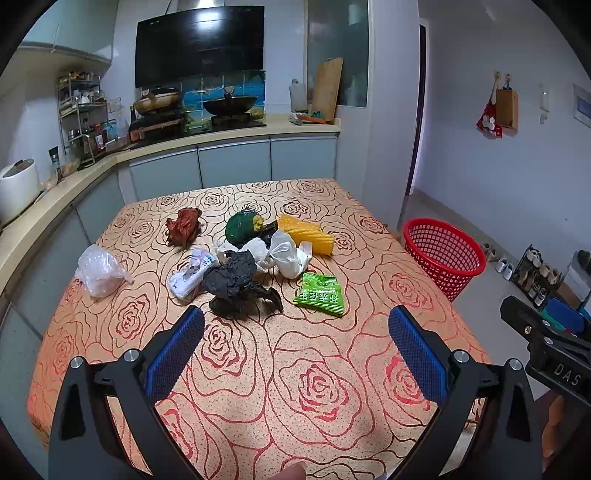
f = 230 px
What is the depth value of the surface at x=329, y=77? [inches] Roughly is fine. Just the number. 40
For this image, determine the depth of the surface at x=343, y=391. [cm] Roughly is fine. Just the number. 19
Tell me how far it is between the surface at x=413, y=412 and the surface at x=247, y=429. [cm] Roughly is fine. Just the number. 16
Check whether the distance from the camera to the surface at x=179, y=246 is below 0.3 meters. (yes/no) no
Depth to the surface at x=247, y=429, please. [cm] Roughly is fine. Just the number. 15
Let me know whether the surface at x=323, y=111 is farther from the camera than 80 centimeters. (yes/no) yes
